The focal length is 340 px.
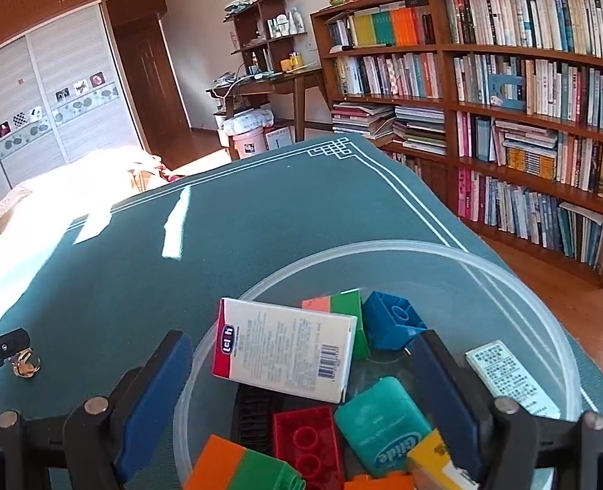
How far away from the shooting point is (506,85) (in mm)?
1026

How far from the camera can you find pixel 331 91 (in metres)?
1.807

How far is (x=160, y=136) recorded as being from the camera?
4.542 metres

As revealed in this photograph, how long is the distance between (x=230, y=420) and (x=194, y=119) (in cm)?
502.6

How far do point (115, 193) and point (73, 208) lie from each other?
0.523ft

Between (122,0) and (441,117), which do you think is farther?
(122,0)

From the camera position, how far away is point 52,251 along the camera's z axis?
47.1cm

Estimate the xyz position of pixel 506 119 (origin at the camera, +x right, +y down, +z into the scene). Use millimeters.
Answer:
(797, -488, 1095)

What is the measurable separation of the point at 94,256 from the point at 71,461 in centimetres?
43.9

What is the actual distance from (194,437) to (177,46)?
502.5cm

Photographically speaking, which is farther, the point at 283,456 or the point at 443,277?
the point at 443,277

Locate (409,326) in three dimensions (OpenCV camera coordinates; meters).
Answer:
(0.067, 0.051, 0.204)

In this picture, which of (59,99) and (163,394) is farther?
(59,99)

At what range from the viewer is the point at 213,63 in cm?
329.5

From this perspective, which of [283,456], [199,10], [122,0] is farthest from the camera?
[122,0]

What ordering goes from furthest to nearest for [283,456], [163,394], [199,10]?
1. [199,10]
2. [283,456]
3. [163,394]

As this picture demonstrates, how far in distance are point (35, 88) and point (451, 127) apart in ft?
11.256

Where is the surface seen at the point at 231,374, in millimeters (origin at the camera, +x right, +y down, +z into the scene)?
(-39, 71, 177)

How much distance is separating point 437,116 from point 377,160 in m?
1.106

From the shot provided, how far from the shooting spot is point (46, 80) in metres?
2.296

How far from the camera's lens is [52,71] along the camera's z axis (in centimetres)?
229.9

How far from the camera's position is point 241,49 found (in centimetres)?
233.5

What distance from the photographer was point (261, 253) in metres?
0.339
